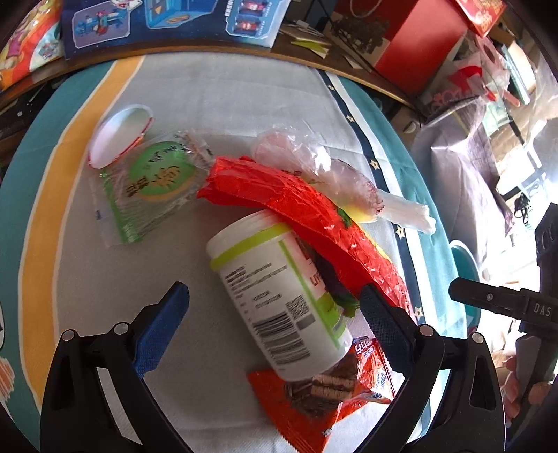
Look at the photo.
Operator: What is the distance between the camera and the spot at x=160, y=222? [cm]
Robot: 14.1
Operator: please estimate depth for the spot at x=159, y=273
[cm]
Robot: 12.7
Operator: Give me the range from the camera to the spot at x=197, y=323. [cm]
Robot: 12.2
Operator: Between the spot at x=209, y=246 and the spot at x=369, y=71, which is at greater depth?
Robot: spot at x=369, y=71
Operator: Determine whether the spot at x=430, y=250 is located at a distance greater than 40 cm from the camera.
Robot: Nope
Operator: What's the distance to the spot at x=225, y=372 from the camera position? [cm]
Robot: 11.3
